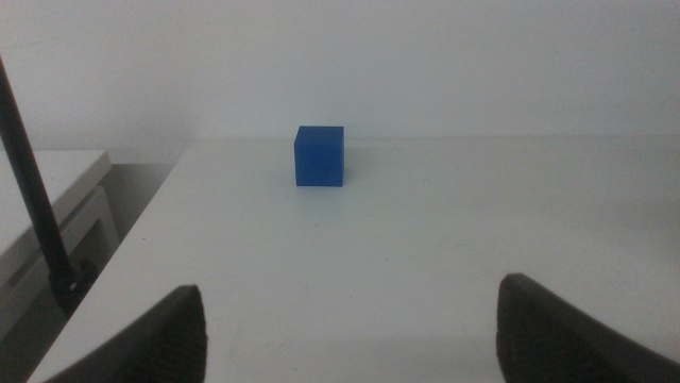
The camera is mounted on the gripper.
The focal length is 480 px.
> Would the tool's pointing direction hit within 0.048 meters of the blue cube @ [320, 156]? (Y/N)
N.
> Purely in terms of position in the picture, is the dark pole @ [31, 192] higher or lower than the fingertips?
In the picture, the dark pole @ [31, 192] appears higher than the fingertips.
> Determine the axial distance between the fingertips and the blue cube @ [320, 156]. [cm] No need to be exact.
Depth-wise, along the approach, the blue cube @ [320, 156] lies in front of the fingers by 39 centimeters.
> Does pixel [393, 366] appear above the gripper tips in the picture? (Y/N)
N.
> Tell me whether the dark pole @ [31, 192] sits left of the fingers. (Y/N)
Y.
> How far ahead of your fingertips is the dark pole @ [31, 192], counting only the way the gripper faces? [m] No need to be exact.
The approach-axis offset between the TCP and the dark pole @ [31, 192] is 0.29 meters.
